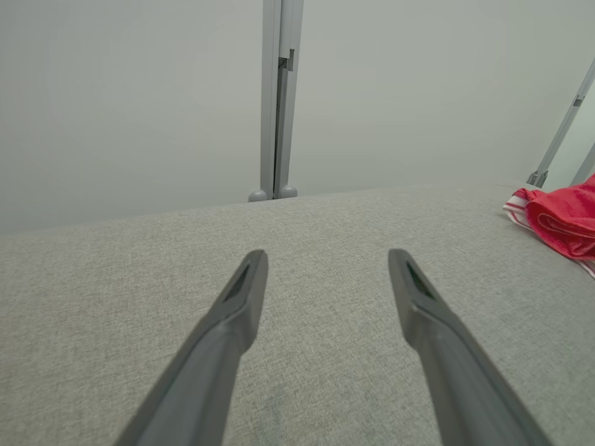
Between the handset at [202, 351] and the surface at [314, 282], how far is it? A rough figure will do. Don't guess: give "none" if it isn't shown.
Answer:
none
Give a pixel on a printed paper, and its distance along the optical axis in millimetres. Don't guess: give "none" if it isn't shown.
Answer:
none
